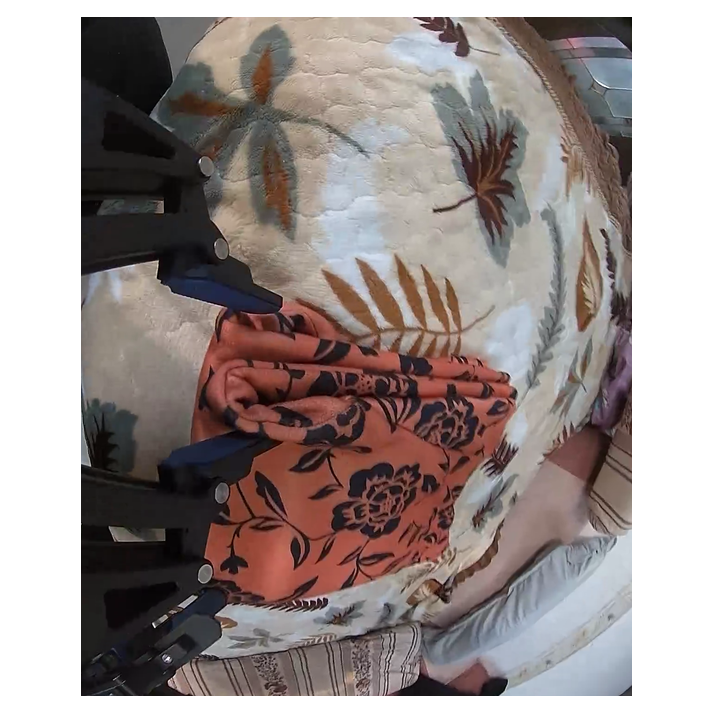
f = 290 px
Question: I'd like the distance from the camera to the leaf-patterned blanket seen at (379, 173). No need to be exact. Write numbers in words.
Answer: one hundred thirty-seven millimetres

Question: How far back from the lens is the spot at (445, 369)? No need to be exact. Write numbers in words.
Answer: one hundred eighty millimetres

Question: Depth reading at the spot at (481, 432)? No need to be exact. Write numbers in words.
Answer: two hundred one millimetres

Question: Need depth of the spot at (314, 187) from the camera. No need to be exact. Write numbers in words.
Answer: one hundred twenty-six millimetres

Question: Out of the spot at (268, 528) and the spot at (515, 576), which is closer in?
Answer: the spot at (268, 528)

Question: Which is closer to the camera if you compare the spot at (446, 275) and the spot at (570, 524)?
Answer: the spot at (446, 275)

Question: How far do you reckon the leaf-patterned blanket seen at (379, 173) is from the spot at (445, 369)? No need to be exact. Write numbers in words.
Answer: one hundred twenty-eight millimetres

